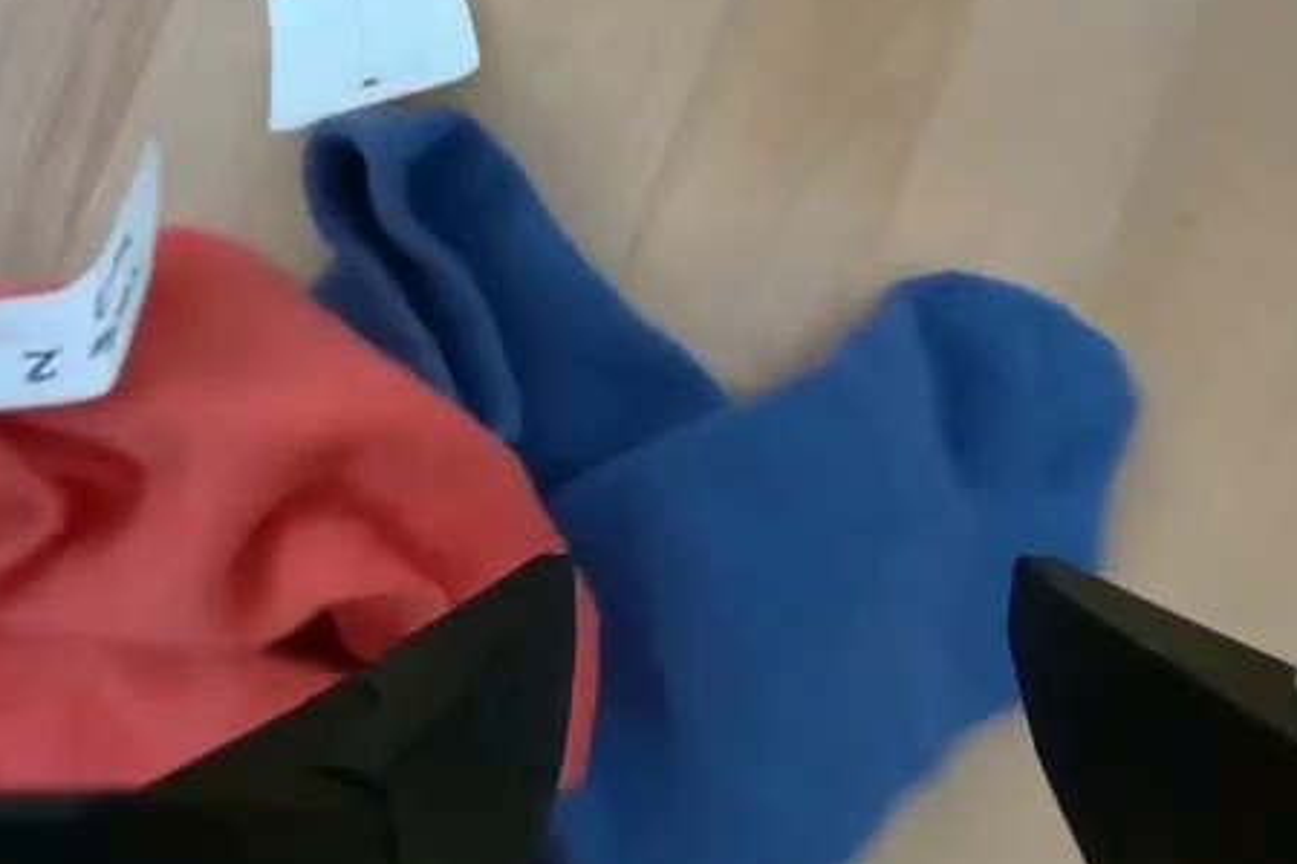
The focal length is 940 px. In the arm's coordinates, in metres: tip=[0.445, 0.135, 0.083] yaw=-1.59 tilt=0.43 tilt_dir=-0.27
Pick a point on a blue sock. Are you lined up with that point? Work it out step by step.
Blue sock: at (798, 599)
Going straight down, the gripper lands at: (729, 573)
Error right in the picture ≈ 0.013 m
Error up in the picture ≈ -0.005 m
Picture right, in the arm's axes = (cos(yaw), sin(yaw)) = (cos(-1.59), sin(-1.59)) = (-0.019, -1.000)
Picture up, in the arm's axes = (-sin(yaw), cos(yaw)) = (1.000, -0.019)
Move = error right × picture right + error up × picture up = 0.013 × (-0.019, -1.000) + (-0.005) × (1.000, -0.019) = (-0.005, -0.013) m
Target = tip + move = (0.445, 0.135) + (-0.005, -0.013) = (0.440, 0.122) m
Distance to move = √((-0.005)² + (-0.013)²) = 0.014 m
Lined up (within 0.02 m)? 0.014 < 0.02, so yes
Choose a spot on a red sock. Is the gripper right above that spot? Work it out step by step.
Red sock: at (108, 544)
Going straight down, the gripper lands at: (729, 573)
Error right in the picture ≈ -0.095 m
Error up in the picture ≈ 0.006 m
Picture right, in the arm's axes = (cos(yaw), sin(yaw)) = (cos(-1.59), sin(-1.59)) = (-0.019, -1.000)
Picture up, in the arm's axes = (-sin(yaw), cos(yaw)) = (1.000, -0.019)
Move = error right × picture right + error up × picture up = -0.095 × (-0.019, -1.000) + 0.006 × (1.000, -0.019) = (0.008, 0.095) m
Target = tip + move = (0.445, 0.135) + (0.008, 0.095) = (0.453, 0.230) m
Distance to move = √(0.008² + 0.095²) = 0.095 m
Lined up (within 0.02 m)? 0.095 ≥ 0.02, so no
